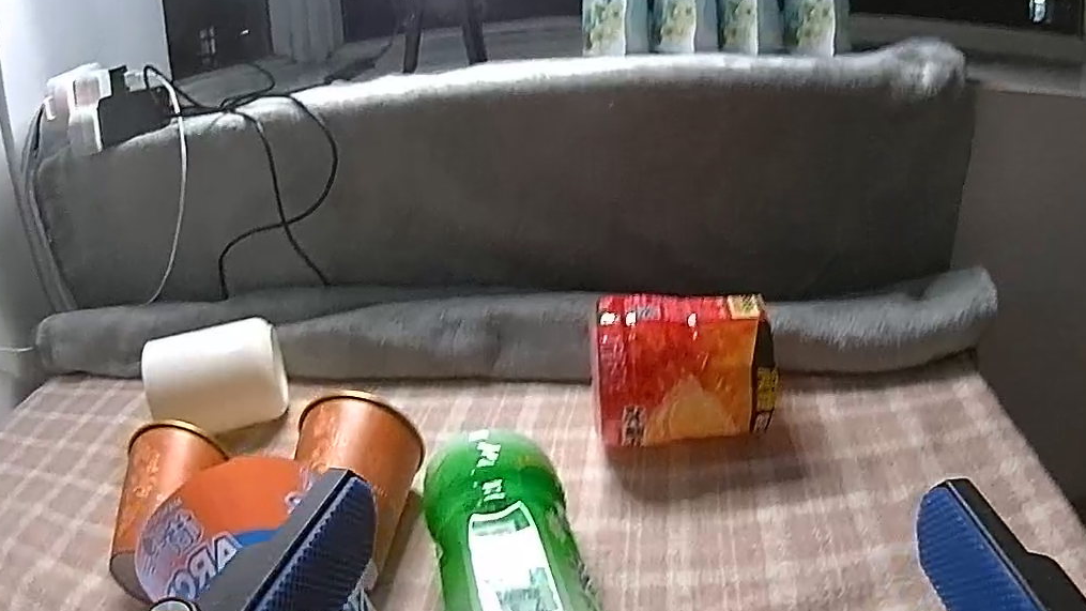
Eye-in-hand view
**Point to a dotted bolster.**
Not in view.

